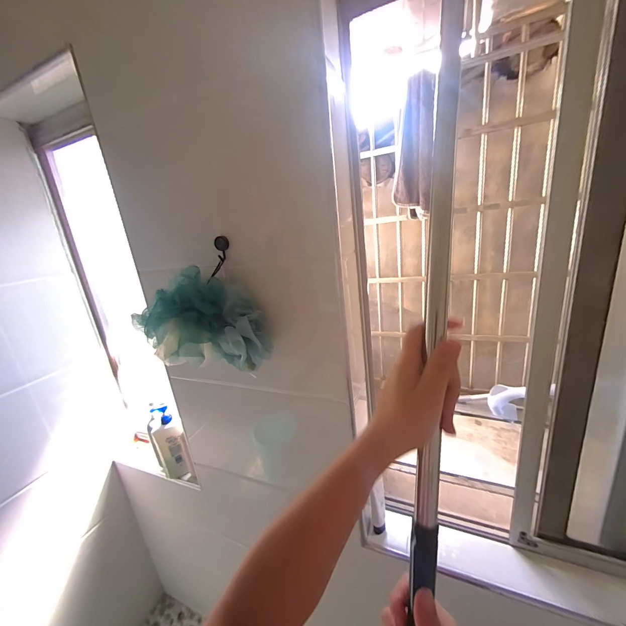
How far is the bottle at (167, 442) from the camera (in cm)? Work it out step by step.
Endpoints: (161, 405), (180, 480)
Real size ≈ 25.6 cm
Size in pixels = √((180 − 161)² + (480 − 405)²) = 77 px
Focal length ≈ 290 px
Depth = focal length × real size / size in pixels = 290 × 25.6 / 77 = 96.4 cm
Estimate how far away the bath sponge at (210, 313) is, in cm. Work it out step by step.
Endpoints: (132, 319), (266, 319)
Real size ≈ 25.3 cm
Size in pixels = 266 − 132 = 134 px
Depth = focal length × real size / size in pixels = 290 × 25.3 / 134 = 54.8 cm
